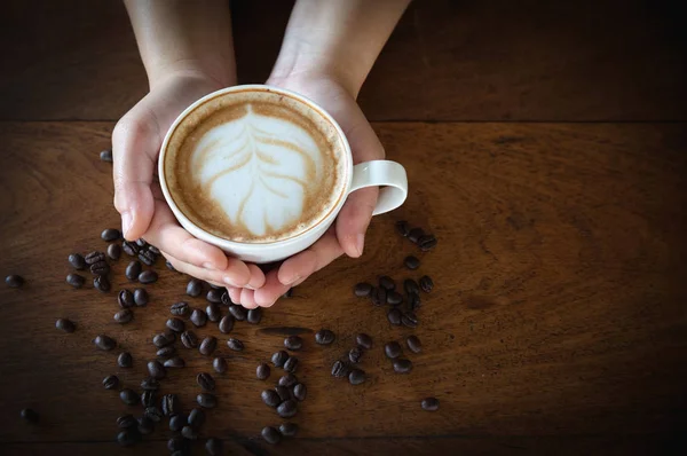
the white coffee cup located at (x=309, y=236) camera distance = 446 millimetres
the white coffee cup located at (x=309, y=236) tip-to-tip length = 122 millimetres
